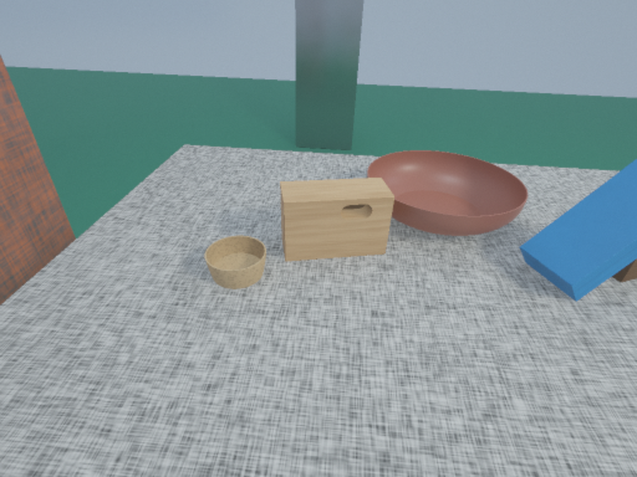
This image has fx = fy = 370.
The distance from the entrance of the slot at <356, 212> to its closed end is 1.8 centimetres.
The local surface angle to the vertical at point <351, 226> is 0 deg.
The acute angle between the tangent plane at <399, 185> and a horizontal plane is 30 deg.
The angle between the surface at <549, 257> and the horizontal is 39 deg.
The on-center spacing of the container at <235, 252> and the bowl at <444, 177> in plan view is 23.7 centimetres.
